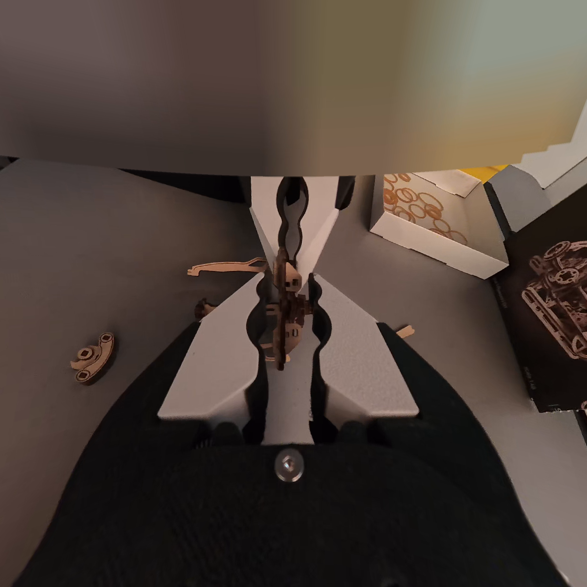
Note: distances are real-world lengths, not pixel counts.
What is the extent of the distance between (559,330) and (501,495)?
0.929ft

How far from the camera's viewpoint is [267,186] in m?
0.168

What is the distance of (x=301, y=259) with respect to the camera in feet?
0.555

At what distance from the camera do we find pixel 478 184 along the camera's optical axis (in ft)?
1.308

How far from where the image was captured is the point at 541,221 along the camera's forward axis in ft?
0.913

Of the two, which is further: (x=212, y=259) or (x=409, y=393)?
(x=212, y=259)

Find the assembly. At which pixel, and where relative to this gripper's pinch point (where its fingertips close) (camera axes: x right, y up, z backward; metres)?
(286, 317), offset (-0.003, -0.028, 0.003)

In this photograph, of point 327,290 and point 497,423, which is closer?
point 327,290

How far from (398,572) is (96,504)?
0.056 meters

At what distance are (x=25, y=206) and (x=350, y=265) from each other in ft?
0.943

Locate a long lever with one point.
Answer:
(228, 267)

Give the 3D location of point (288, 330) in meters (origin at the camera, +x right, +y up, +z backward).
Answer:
(-0.003, -0.023, -0.152)

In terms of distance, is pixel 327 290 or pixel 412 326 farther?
pixel 412 326

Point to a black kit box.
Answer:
(555, 301)

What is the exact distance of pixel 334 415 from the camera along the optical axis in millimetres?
72

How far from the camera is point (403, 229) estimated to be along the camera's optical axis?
0.945ft

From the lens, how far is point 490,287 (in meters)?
0.318

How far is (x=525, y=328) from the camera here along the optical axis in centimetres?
26.5

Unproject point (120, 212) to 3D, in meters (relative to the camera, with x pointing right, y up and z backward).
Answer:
(-0.154, 0.072, -0.219)

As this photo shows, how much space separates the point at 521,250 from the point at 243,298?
0.350m
